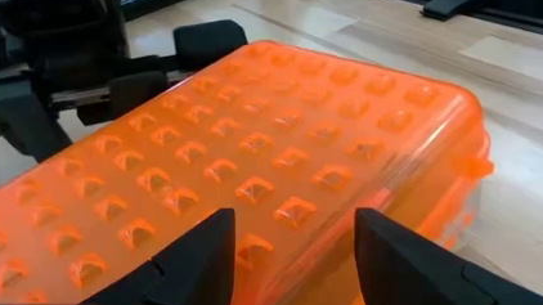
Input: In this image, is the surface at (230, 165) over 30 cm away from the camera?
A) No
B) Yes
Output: A)
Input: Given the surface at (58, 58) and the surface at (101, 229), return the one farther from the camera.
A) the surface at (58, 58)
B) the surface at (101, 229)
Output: A)
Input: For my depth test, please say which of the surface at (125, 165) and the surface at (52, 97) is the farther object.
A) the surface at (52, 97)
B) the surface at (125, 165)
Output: A)
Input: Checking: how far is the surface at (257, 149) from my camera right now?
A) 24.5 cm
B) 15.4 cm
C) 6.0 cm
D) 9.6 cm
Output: B)
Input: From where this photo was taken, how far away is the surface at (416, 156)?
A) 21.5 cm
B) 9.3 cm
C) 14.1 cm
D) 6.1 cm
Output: C)
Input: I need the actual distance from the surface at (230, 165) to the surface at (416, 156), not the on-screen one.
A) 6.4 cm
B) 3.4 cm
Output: A)
